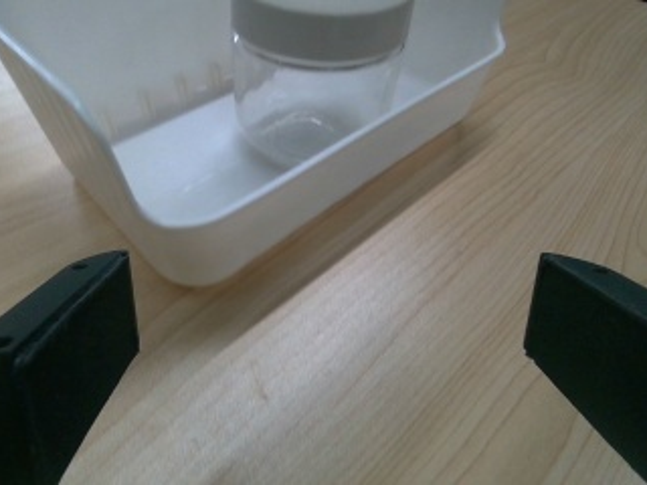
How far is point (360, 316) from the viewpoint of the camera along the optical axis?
0.615ft

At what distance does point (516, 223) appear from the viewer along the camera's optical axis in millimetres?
230

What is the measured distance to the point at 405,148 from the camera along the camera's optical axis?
0.757 ft

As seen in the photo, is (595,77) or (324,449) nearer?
(324,449)

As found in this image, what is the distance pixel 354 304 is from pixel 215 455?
81 mm

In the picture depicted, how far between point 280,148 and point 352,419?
0.12 m

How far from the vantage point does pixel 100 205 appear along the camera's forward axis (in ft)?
0.68

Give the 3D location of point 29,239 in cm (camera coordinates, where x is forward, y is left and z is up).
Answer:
(19.8, 14.0, 0.1)

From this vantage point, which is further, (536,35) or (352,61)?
(536,35)

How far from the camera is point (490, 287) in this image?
203 mm

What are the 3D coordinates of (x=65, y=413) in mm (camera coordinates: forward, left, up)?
(65, 40, -27)

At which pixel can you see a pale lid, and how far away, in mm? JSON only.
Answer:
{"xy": [320, 27], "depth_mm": 162}

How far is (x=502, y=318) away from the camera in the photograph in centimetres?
19.3

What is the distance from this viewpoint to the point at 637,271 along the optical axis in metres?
0.22

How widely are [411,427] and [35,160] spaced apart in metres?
0.23

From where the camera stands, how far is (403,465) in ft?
0.50

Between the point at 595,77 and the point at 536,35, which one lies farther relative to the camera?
the point at 536,35

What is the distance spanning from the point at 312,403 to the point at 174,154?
155 millimetres
